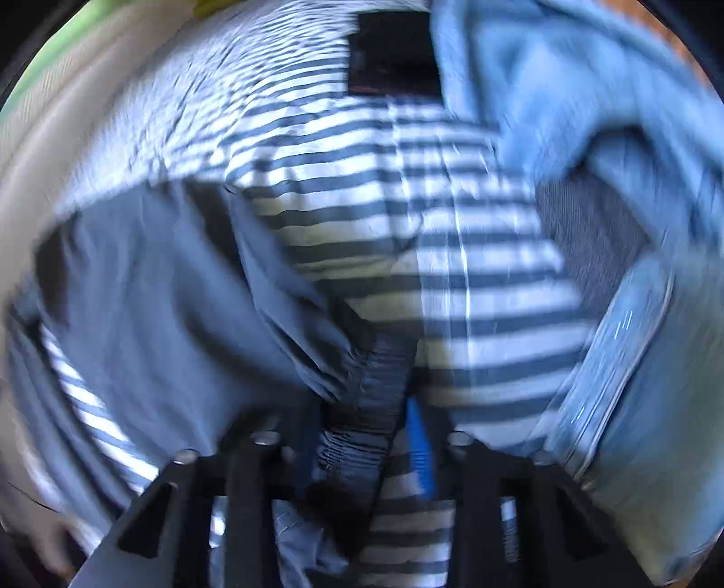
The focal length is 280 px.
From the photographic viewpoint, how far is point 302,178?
5.69 inches

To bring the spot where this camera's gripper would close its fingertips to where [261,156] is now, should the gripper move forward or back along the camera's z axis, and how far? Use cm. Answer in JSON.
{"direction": "forward", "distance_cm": 2.5}

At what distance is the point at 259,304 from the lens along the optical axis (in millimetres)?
118

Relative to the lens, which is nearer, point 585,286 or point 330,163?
point 585,286

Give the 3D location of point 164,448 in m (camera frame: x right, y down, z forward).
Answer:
(-0.107, 0.074, 0.108)

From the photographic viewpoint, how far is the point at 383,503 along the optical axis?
105 millimetres

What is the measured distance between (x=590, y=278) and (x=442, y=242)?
0.083 metres

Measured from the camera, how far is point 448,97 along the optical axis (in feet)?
0.440

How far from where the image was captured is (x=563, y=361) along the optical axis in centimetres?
10.6

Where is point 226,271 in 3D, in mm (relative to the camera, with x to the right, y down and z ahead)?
(-68, -20, 125)

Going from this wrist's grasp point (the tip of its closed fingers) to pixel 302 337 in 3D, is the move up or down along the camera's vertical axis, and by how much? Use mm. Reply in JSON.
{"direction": "up", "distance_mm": 26}

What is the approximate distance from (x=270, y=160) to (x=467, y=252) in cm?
13.0

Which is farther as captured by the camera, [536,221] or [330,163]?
[330,163]

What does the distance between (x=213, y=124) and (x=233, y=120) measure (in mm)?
25

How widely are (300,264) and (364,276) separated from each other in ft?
0.108

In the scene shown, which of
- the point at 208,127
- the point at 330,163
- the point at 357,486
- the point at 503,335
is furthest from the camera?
the point at 208,127

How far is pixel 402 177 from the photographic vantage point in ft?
0.445

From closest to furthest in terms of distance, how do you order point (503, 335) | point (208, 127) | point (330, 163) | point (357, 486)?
point (357, 486) < point (503, 335) < point (330, 163) < point (208, 127)

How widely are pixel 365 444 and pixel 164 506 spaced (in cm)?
7.4

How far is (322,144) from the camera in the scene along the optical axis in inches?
5.86

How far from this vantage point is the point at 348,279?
0.129m

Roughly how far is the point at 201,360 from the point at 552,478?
0.478ft

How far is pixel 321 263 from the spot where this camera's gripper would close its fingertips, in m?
0.064

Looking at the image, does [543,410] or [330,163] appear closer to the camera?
[543,410]

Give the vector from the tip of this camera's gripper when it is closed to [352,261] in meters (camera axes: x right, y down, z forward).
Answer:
(-0.007, -0.060, 0.001)

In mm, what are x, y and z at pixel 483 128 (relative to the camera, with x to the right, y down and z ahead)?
(74, -114, 136)

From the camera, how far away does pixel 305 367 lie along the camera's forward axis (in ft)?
0.365
